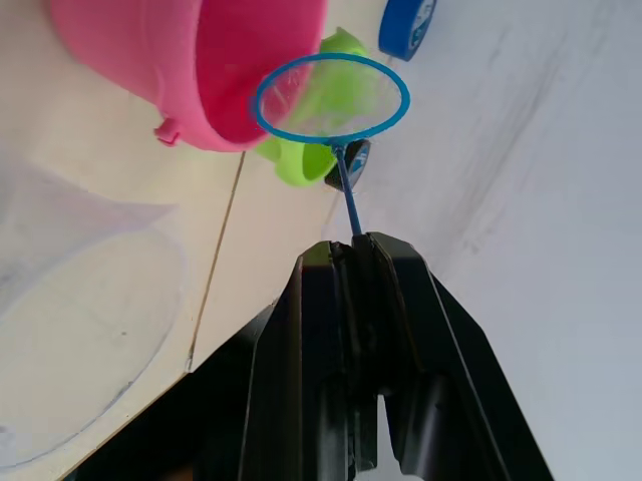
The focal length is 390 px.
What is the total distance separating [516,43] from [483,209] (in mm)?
261

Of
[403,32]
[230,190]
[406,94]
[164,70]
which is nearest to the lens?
[164,70]

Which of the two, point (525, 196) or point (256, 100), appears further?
point (525, 196)

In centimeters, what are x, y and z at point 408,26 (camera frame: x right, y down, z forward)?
(11.0, -26.8, 49.4)

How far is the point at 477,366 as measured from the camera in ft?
0.20

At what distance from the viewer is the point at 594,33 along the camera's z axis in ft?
1.81

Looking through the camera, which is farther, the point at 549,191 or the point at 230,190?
the point at 549,191

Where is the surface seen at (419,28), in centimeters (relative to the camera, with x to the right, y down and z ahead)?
(13.0, -27.8, 51.7)

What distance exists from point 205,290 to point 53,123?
259 mm

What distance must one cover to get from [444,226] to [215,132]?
1.983 feet

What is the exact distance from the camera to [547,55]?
0.58 m

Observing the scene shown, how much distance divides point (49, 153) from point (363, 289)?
6.89 inches

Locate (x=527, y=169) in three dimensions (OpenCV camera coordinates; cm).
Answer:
(33.3, -11.0, 63.3)

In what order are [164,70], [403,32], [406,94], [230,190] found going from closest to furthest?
[164,70] → [406,94] → [230,190] → [403,32]

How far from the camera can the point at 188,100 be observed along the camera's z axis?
14.2 centimetres

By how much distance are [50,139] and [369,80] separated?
15.3cm

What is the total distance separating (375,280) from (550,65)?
2.168 ft

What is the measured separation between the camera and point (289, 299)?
0.07 metres

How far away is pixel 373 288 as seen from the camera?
74mm

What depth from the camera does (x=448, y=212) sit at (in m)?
0.70

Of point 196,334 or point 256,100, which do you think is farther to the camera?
point 196,334

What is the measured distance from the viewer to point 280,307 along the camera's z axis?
68mm

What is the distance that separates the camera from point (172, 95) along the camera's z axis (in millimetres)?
143
